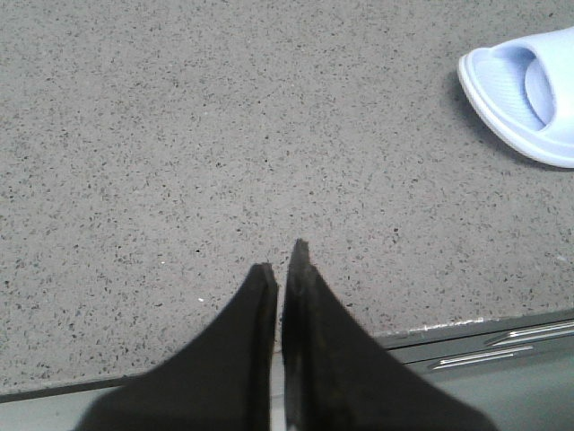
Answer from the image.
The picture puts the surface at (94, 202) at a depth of 29.0 centimeters.
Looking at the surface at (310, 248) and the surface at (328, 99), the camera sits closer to the surface at (310, 248).
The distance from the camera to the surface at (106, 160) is 30.6 centimeters.
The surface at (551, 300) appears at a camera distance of 26.6 centimeters.
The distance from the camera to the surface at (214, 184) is 29.8 centimeters.
